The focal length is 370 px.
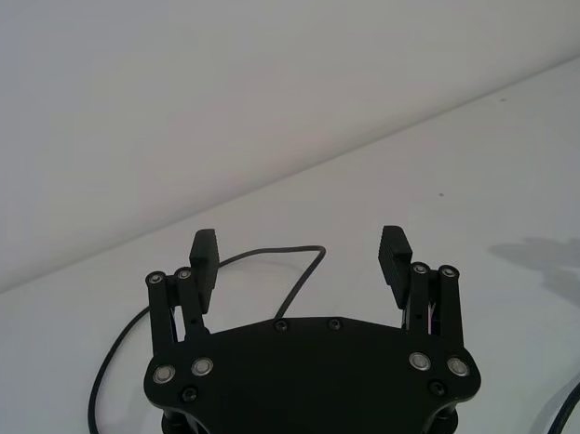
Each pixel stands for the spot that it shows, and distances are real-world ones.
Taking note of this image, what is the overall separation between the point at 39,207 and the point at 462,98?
669 mm

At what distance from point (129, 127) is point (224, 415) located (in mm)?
411

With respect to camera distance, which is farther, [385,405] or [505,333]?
[505,333]

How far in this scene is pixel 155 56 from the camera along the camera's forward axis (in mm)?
416

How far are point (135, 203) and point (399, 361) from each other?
433 mm

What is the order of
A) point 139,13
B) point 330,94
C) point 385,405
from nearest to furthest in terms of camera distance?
point 385,405 < point 139,13 < point 330,94

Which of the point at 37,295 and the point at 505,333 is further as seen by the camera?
the point at 37,295

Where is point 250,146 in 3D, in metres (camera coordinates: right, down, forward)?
(-0.055, -0.099, 0.514)

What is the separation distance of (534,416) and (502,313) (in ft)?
0.28

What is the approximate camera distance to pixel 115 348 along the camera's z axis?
0.38 metres

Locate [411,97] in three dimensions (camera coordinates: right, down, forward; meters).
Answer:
(0.204, -0.201, 0.611)

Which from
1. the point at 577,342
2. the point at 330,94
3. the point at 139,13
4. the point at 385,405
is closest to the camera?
the point at 385,405

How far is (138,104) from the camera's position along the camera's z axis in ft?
1.40

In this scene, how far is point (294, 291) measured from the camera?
0.39 m

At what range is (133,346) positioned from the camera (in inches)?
15.06

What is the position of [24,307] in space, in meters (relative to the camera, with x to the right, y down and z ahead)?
(-0.323, 0.110, 0.438)

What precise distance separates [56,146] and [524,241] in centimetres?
51.1

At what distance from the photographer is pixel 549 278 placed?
1.084ft

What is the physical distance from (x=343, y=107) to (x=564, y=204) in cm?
31.3

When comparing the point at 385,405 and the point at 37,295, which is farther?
the point at 37,295

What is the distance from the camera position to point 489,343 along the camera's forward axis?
0.29 meters

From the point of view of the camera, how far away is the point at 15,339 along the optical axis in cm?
40.9

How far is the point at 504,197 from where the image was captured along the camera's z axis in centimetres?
43.3
